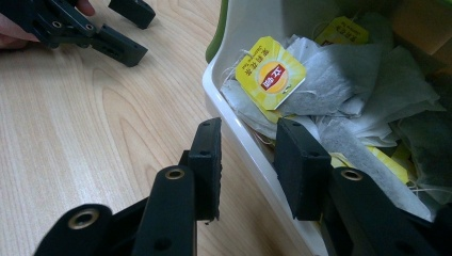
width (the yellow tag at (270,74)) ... 1 in
